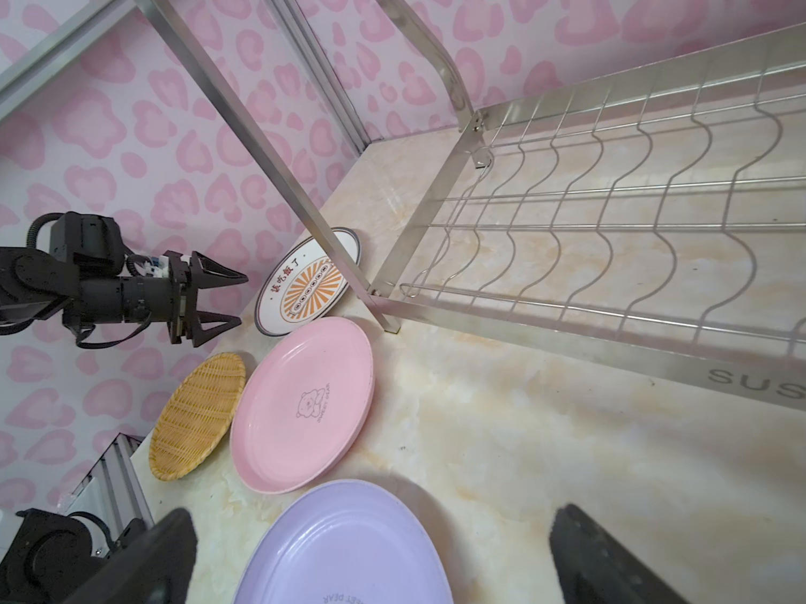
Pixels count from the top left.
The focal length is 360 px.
To grab the pink plate at (306, 398), do I steer left or right? Left.
remaining fingertip advance to the pink plate at (306, 398) in cm? Round it. 29 centimetres.
